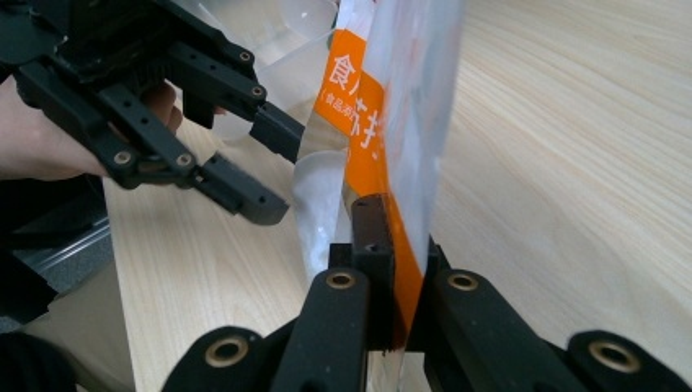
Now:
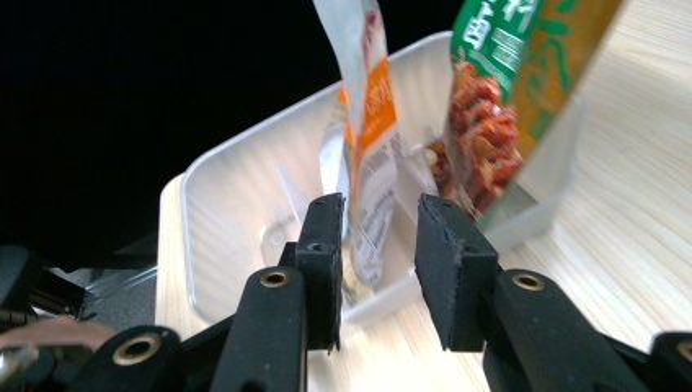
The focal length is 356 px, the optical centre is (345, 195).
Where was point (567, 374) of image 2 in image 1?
on the gripper
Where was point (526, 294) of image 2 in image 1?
on the gripper
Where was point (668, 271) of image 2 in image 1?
[486, 43]
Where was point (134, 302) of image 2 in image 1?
[59, 280]
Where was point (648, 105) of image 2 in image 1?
out of view
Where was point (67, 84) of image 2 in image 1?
out of view
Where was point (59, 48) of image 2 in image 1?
out of view
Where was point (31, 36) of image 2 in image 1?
out of view
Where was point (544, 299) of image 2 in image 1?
on the gripper
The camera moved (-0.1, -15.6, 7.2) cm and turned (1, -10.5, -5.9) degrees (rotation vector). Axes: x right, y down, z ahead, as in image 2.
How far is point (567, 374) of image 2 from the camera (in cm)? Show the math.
Same point in image 1: it moves with the camera, so can't triangulate
Estimated depth ≈ 4.8 cm
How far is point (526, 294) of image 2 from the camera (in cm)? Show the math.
Same point in image 1: it moves with the camera, so can't triangulate
Estimated depth ≈ 6.5 cm
